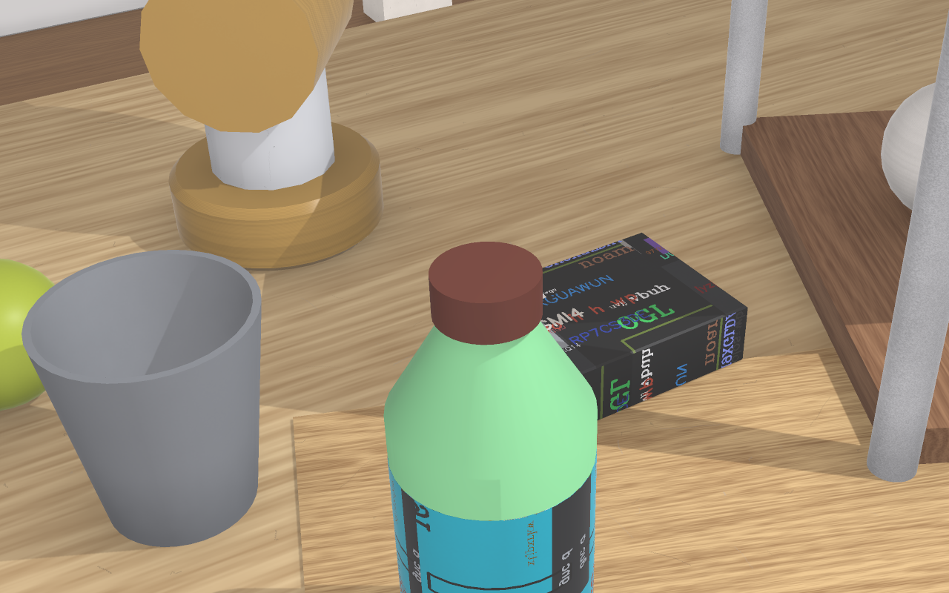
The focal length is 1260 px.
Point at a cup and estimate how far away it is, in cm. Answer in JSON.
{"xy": [166, 423], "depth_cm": 42.1}
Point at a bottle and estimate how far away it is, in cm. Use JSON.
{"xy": [491, 439], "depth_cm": 33.1}
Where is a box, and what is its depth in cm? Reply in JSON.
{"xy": [639, 321], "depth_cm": 52.0}
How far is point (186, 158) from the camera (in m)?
0.65
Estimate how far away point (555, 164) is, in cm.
70.1
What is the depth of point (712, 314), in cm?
52.2
